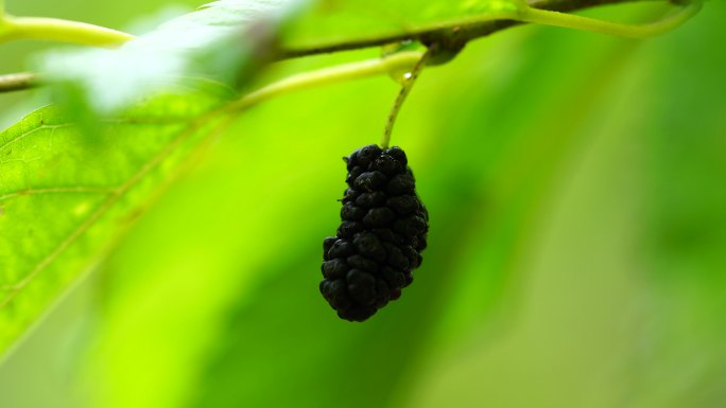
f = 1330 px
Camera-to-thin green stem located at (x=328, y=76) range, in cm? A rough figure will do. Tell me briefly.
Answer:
Somewhere near 18 cm.
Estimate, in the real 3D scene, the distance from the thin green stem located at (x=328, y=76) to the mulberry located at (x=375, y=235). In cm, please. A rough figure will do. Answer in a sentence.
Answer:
The distance is about 3 cm.
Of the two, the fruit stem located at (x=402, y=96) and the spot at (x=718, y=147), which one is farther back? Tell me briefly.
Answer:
Farther: the spot at (x=718, y=147)
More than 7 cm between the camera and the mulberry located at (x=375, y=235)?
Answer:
Yes.
